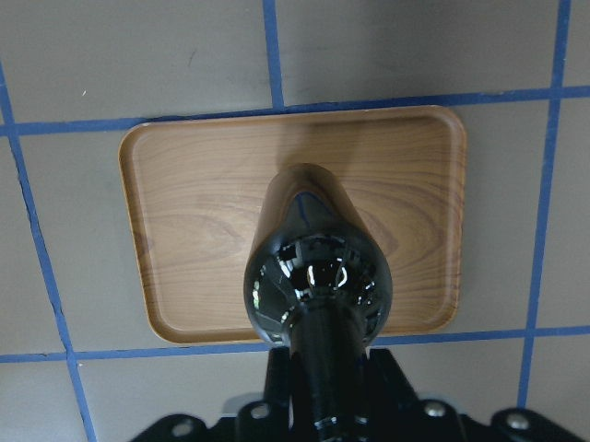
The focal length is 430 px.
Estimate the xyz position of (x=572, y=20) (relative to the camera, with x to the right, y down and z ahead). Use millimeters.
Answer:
(231, -170, 356)

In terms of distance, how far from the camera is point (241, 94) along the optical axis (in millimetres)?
376

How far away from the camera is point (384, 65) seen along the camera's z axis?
14.50 inches

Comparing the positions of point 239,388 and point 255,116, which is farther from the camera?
point 239,388

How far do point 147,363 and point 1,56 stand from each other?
32.4cm

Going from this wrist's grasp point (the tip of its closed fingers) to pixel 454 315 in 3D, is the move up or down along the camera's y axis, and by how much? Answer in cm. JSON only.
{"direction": "down", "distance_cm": 3.6}

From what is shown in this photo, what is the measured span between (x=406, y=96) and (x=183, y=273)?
26.9 cm

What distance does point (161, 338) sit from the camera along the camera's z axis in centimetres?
44.0

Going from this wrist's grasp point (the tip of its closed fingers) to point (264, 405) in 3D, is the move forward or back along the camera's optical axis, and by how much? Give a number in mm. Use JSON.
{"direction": "back", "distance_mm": 44}

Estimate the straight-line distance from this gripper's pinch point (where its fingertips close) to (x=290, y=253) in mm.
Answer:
60

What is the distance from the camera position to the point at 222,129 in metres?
0.385

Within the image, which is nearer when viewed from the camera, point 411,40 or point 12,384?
point 411,40

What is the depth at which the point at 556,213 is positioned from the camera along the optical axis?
407mm

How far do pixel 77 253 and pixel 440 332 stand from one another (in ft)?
1.235

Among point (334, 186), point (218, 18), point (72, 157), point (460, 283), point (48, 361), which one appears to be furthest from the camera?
point (48, 361)

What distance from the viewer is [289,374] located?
0.492 feet

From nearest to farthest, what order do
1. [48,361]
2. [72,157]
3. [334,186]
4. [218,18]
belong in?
[334,186] → [218,18] → [72,157] → [48,361]

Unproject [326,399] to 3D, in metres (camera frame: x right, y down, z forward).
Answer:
(0.009, 0.054, 0.132)

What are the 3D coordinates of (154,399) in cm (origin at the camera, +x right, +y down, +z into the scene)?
(-15.9, 19.6, 47.5)

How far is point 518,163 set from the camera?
39.3 cm

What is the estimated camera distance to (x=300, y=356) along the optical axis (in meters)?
0.156

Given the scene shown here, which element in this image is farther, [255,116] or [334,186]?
[255,116]

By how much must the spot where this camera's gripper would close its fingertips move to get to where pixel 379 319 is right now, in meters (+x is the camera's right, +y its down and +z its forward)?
(0.026, -0.011, 0.042)

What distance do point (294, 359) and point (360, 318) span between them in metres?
0.045

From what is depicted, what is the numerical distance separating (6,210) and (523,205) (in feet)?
1.617

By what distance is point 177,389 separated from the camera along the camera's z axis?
470 mm

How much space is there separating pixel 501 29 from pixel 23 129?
429 millimetres
